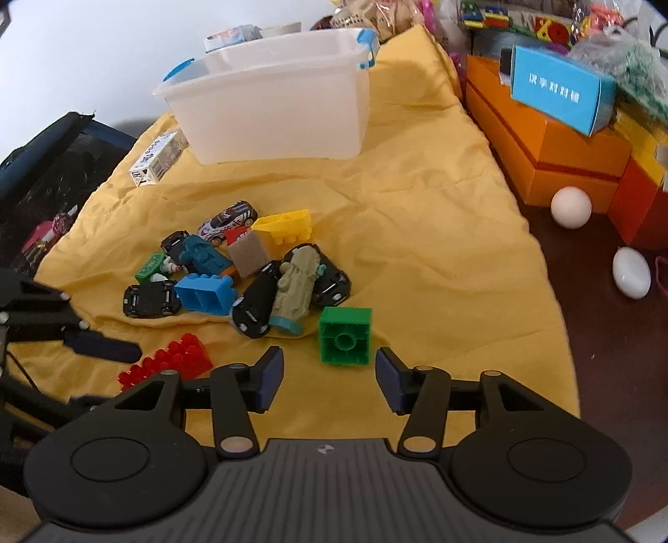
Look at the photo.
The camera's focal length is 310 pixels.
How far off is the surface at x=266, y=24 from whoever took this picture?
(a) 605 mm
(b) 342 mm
a
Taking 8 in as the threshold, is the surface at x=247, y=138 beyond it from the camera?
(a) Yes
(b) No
a
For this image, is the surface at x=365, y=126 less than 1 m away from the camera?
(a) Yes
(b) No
a
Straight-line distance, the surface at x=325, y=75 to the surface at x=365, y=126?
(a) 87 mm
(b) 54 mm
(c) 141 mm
c
